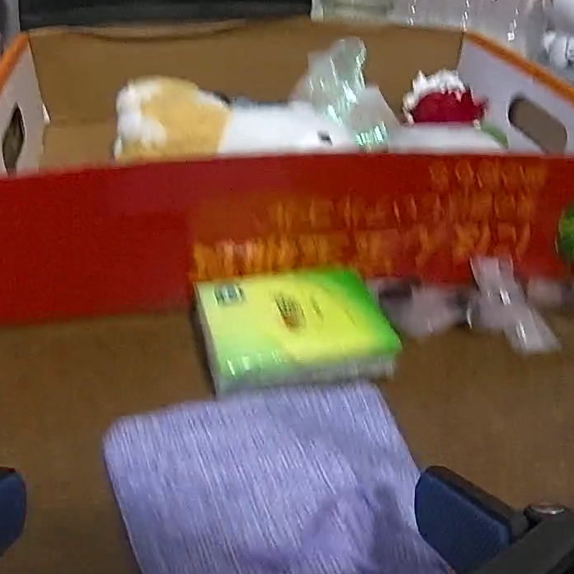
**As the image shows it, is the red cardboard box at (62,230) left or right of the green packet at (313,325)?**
left

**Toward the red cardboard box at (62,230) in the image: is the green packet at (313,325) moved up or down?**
up

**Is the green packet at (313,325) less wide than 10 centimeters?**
Yep.

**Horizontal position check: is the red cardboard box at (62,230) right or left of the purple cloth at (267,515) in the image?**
left

